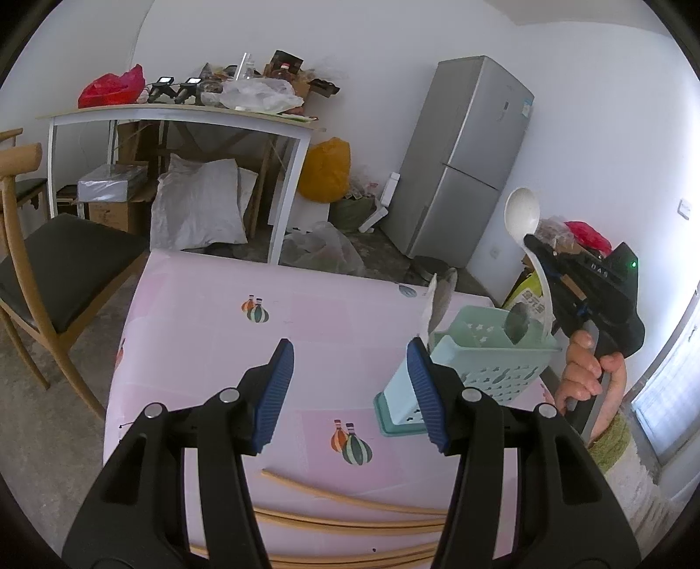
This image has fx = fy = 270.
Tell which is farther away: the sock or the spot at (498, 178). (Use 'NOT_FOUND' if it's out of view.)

NOT_FOUND

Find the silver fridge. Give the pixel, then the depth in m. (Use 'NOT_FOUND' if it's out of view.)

(469, 157), 1.598 meters

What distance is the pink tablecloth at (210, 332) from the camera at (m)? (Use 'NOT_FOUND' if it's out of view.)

about 0.300 meters

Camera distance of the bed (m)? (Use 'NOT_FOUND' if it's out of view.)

NOT_FOUND

